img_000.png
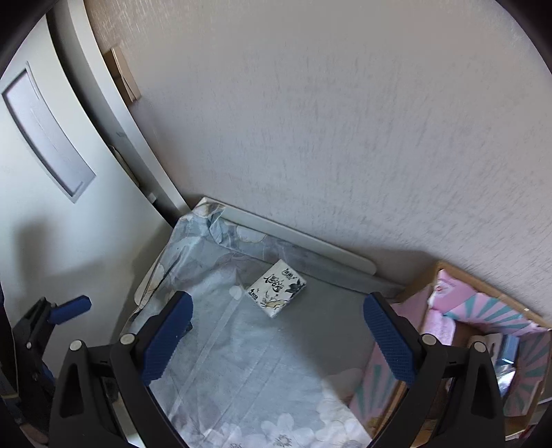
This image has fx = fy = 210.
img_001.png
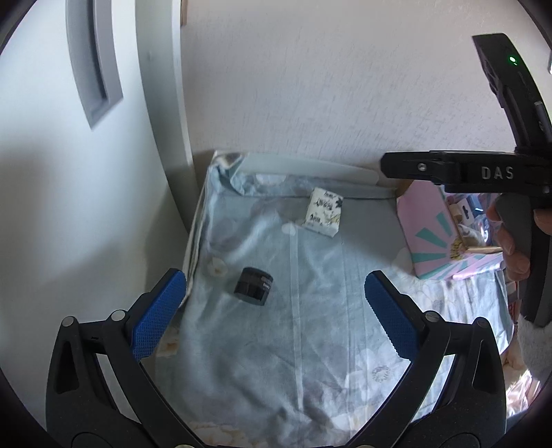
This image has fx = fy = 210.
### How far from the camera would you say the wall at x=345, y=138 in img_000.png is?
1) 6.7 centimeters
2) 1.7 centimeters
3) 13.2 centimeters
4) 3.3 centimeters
3

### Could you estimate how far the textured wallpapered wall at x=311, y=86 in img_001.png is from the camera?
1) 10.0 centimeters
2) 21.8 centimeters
2

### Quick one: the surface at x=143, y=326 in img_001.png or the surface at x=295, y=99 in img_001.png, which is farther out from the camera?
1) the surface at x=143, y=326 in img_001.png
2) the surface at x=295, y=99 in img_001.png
2

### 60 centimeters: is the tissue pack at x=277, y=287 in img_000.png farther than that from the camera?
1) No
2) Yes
1

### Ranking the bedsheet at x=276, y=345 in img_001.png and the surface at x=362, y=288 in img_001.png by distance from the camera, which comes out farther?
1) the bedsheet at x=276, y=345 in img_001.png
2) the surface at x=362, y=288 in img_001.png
2

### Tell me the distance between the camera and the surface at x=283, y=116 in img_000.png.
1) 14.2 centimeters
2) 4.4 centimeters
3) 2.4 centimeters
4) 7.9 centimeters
1

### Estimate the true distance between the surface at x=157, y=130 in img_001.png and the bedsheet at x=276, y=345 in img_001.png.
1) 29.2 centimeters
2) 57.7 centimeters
1

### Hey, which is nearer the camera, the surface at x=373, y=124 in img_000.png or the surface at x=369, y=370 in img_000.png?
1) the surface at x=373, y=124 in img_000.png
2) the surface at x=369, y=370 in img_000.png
1

